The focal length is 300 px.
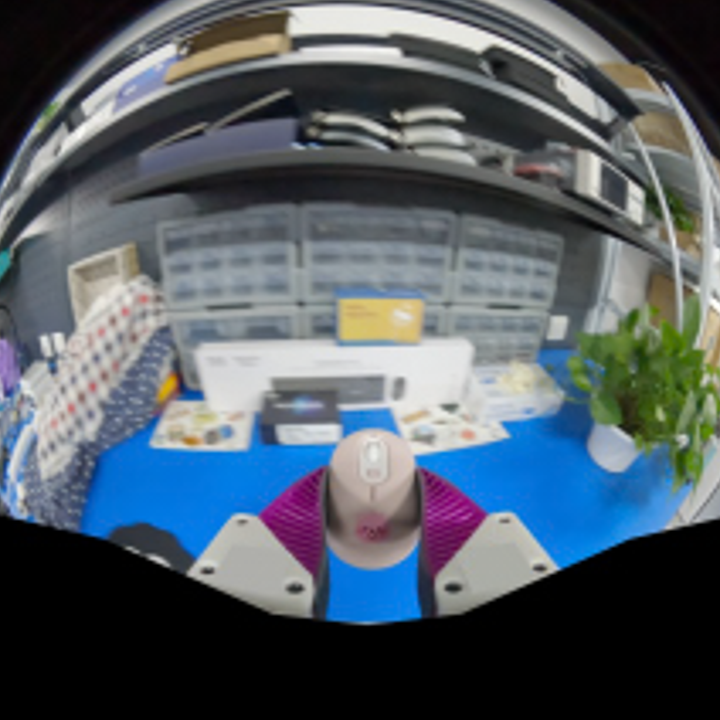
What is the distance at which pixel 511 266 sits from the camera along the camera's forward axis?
1.816 ft

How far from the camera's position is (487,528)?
87 millimetres

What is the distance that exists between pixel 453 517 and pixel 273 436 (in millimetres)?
442

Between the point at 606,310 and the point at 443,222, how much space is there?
0.781m

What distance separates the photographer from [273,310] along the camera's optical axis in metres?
0.553

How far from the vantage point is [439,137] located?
0.388 meters

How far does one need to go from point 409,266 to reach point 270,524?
1.702 feet

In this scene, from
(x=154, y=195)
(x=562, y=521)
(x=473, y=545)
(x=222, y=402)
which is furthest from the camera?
(x=222, y=402)

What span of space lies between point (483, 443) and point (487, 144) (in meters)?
0.711

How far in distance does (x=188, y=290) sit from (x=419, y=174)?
0.479 metres

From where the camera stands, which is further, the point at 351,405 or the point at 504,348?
the point at 504,348

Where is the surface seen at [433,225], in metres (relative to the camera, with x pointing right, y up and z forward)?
(0.133, 0.247, 0.497)

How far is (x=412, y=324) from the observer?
1.710 feet

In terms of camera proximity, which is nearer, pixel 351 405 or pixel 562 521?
pixel 562 521

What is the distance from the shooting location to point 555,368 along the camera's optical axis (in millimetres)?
766

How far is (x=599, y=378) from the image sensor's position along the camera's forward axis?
40.2cm

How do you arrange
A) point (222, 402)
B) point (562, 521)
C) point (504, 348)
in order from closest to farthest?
1. point (562, 521)
2. point (222, 402)
3. point (504, 348)

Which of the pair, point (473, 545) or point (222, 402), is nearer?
point (473, 545)

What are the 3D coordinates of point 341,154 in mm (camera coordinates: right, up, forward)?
(-25, 256, 306)

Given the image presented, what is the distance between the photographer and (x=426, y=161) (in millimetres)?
317

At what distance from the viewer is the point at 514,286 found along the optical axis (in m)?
0.579

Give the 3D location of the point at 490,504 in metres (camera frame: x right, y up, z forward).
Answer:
(0.202, -0.226, 0.391)

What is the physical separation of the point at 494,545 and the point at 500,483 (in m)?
0.423
